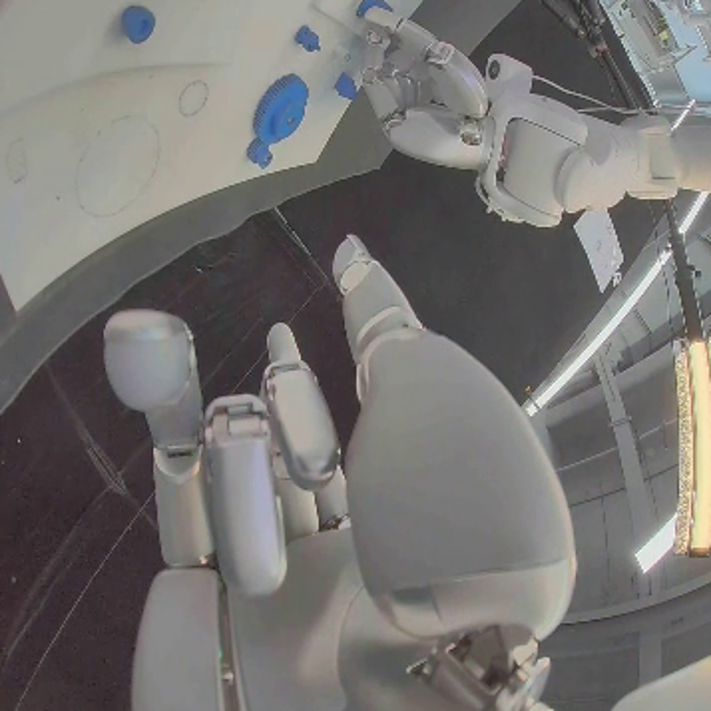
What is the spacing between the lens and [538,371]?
41.15 inches

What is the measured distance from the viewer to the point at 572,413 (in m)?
2.102

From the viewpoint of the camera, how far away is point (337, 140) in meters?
0.397

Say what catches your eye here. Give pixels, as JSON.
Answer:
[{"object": "board", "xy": [76, 110]}]

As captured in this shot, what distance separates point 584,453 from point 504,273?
2309 millimetres

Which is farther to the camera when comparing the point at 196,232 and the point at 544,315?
the point at 544,315

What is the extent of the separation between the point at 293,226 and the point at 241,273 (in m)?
0.296

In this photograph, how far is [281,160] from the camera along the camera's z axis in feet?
1.016

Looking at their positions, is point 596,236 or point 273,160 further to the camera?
point 596,236

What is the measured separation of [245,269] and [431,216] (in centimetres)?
68.4

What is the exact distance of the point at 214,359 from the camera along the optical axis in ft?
2.338

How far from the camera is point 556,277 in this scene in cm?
94.4

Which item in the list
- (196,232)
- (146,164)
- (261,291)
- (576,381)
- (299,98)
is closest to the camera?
(146,164)

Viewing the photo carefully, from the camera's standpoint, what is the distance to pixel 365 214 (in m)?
0.969

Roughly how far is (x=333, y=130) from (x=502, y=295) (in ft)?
2.931

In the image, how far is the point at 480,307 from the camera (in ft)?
3.297

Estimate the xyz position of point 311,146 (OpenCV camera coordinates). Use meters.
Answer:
(-0.064, -0.242, 0.344)

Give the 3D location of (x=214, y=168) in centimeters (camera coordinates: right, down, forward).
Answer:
(-13.5, -14.3, 21.4)
